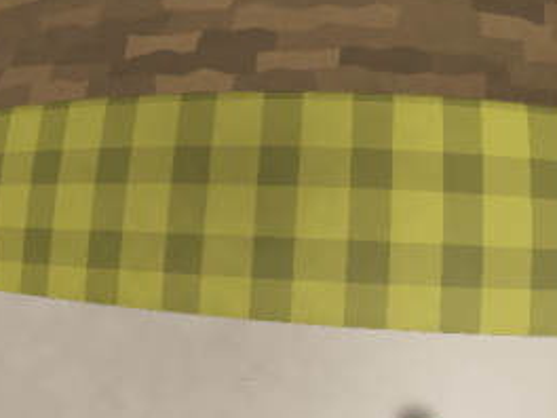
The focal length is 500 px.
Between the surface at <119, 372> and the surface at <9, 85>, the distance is 122.4 cm.
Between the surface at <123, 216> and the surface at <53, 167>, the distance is 4.4 cm.
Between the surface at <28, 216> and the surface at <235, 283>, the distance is 10.3 cm.
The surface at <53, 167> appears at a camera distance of 20.9 cm.
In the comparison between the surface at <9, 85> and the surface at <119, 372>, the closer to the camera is the surface at <119, 372>.
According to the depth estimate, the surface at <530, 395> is 16.2 cm from the camera.
